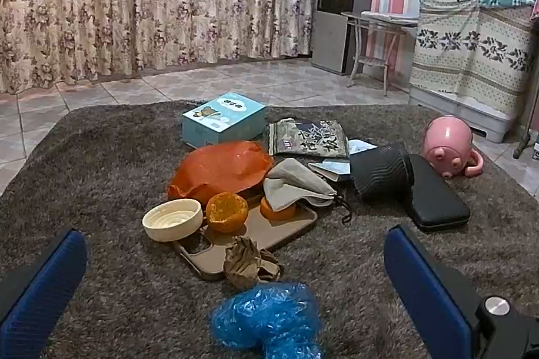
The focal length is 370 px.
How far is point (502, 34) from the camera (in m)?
1.60
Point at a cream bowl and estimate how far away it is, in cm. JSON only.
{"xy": [173, 219], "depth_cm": 34.8}
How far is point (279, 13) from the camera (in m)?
2.98
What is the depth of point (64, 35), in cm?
214.9
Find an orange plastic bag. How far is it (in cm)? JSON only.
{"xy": [222, 169], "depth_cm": 40.3}
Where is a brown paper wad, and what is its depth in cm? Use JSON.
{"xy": [251, 263], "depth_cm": 28.1}
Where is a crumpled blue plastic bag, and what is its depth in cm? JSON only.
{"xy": [272, 325], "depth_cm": 21.3}
